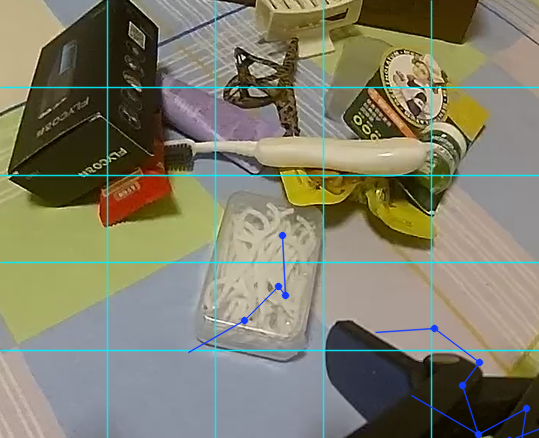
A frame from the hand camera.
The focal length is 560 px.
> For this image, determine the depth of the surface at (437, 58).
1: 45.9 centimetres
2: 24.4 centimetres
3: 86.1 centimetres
1
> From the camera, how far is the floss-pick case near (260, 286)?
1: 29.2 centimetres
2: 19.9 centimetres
1
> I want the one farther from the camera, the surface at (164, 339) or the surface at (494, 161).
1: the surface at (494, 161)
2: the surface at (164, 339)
1
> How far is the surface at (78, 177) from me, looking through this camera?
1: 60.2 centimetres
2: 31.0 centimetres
2
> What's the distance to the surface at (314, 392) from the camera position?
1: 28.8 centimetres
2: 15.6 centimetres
1
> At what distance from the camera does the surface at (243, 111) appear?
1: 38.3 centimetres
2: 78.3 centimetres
1
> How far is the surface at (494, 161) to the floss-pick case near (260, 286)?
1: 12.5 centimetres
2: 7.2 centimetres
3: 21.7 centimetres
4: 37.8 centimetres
3
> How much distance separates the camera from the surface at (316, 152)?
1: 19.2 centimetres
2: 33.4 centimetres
2
